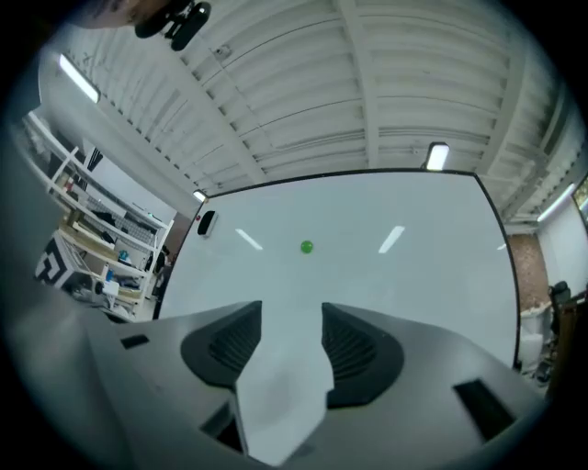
Find the distance between point [362, 119] and the camera. I need it in centimetres. Answer in JSON. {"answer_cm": 109.5}
Find the distance between the magnet at [307, 246] and the camera. I need it in centimetres. Answer in JSON. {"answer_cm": 34.0}
Find the distance between point [282, 312] and the camera. I need it in centimetres. Answer in JSON. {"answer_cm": 28.6}
